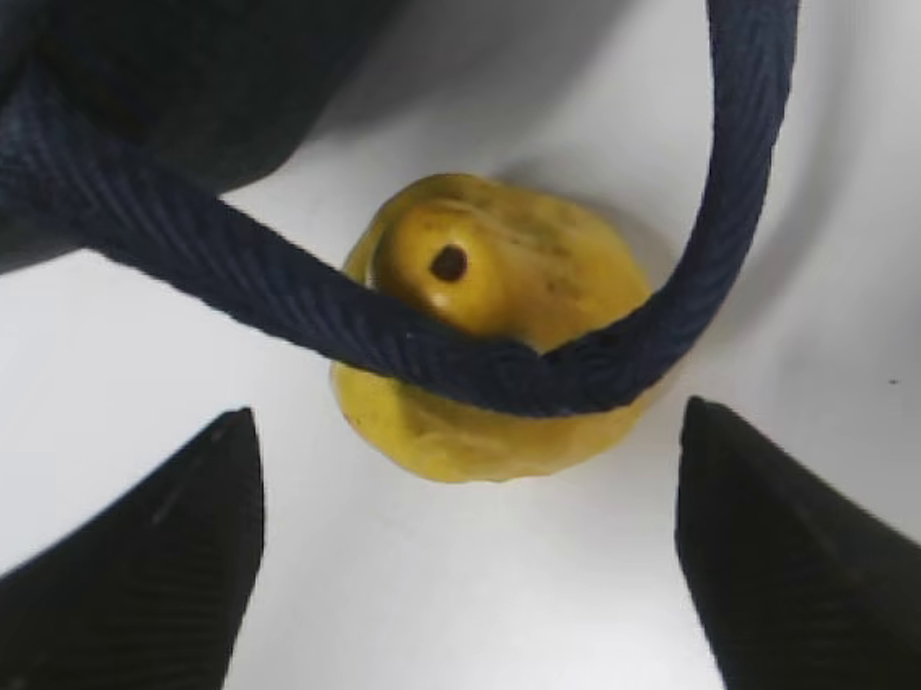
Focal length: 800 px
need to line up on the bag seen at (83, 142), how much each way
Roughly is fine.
5 centimetres left, 5 centimetres up
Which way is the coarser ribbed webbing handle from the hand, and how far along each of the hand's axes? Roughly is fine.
5 centimetres left, 5 centimetres up, 0 centimetres back
